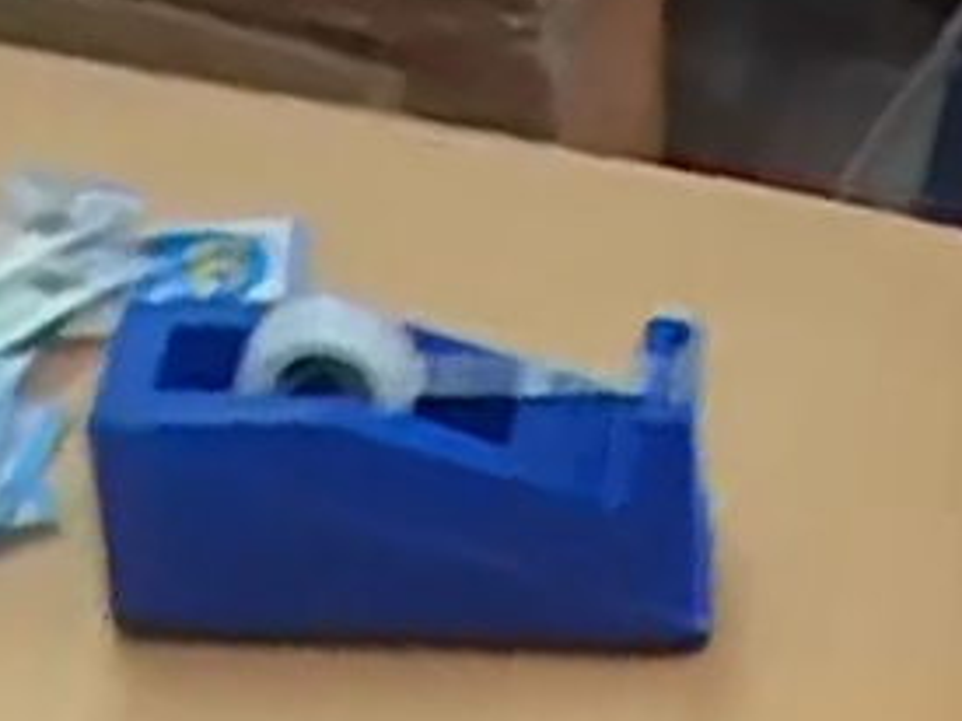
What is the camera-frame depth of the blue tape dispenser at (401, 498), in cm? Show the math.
Edges: (91, 467), (707, 487)
True size across the line of sight ≈ 15.1 cm
Size in pixels = √((707 - 91)² + (487 - 467)²) = 616 px
Focal length ≈ 2490 px
Depth = focal length × true size / size in pixels = 2490 × 15.1 / 616 = 61.0 cm
